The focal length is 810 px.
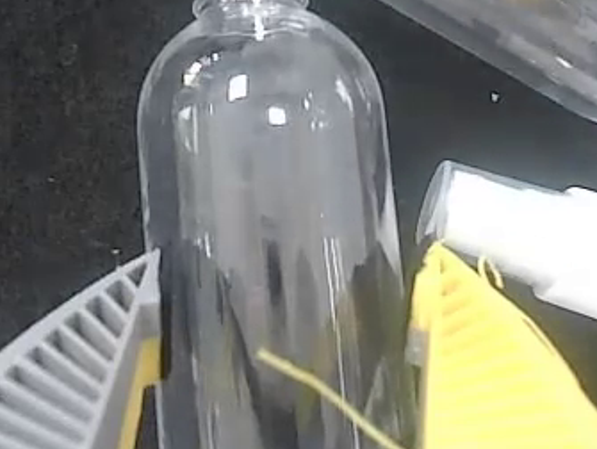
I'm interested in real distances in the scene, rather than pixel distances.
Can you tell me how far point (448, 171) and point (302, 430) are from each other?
0.068 meters

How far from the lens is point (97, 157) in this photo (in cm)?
16.2

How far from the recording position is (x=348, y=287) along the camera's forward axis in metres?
0.129

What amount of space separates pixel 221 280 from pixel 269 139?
24 mm

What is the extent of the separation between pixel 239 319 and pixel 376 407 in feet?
0.082

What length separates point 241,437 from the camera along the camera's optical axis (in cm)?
12.7

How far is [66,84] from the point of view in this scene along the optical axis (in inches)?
6.40

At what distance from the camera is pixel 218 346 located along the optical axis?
129 mm

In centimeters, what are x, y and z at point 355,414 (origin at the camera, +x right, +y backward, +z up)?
(0.9, -12.7, -2.9)

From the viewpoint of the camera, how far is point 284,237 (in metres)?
0.128

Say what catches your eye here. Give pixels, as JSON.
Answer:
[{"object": "clear capless bottle", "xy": [271, 157]}]

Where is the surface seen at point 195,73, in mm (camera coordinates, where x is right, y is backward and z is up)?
(-17, -132, 25)

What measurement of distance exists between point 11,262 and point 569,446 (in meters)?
0.109

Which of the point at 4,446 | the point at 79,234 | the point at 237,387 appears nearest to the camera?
the point at 4,446

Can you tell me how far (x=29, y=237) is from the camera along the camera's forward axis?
0.159 metres

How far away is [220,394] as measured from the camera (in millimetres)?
128

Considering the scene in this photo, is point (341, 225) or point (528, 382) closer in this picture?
point (528, 382)

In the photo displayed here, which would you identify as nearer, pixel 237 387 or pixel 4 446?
pixel 4 446
